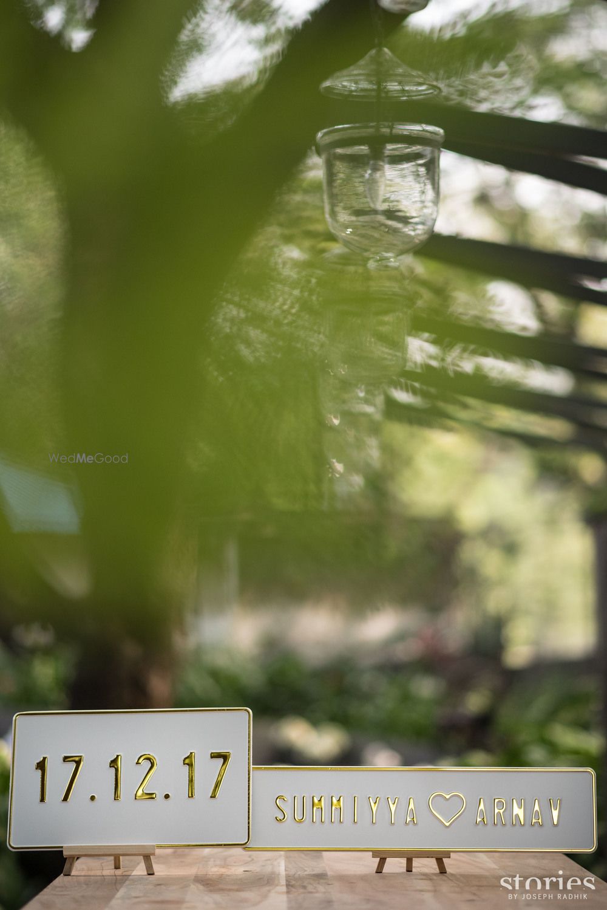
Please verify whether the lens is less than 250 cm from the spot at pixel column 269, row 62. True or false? true
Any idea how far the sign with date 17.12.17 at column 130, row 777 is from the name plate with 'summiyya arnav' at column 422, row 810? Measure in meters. I'd say 0.422 m.
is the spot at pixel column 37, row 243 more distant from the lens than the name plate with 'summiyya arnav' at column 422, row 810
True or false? true
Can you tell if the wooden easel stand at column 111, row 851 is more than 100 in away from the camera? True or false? false
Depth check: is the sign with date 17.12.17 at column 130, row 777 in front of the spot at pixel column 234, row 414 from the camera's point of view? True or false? true
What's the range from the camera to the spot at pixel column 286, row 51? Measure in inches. Close to 72.1 in.
